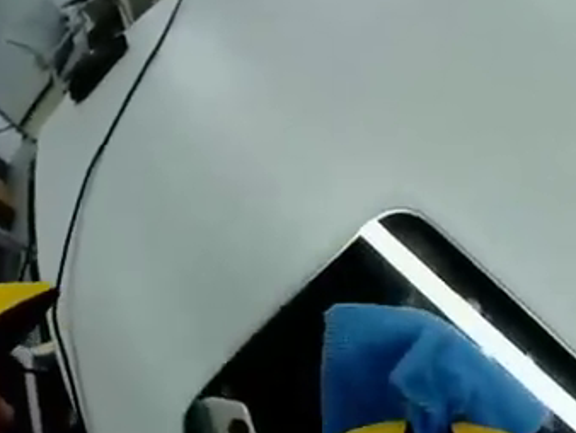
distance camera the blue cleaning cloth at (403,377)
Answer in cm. Around 9.7cm.
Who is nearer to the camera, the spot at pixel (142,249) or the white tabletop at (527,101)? I'd say the white tabletop at (527,101).
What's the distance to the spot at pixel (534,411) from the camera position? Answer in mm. Depth: 88mm.
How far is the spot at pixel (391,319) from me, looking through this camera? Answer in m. Around 0.110m.
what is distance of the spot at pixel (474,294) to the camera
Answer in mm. The depth is 123mm.
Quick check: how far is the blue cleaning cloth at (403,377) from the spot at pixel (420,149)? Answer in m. roughly 0.113m
